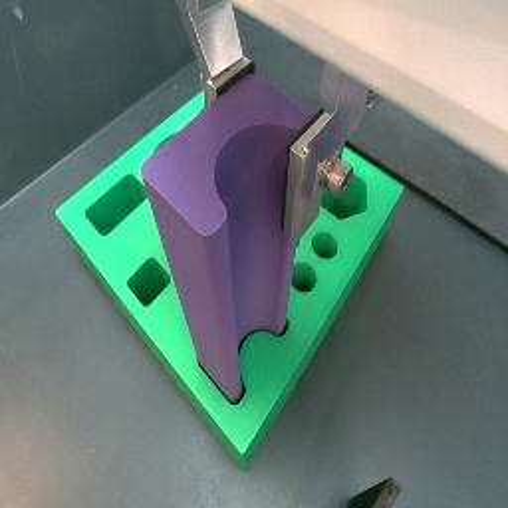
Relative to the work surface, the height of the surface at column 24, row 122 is 45 millimetres.
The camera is 257 millimetres above the work surface.
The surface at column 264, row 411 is 50 millimetres above the work surface.
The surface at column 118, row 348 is 0 millimetres above the work surface.
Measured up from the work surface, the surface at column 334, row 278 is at 50 millimetres.
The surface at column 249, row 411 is 50 millimetres above the work surface.
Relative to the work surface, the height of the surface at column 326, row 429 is 0 millimetres.
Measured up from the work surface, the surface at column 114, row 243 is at 50 millimetres.
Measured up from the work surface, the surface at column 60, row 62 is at 70 millimetres.
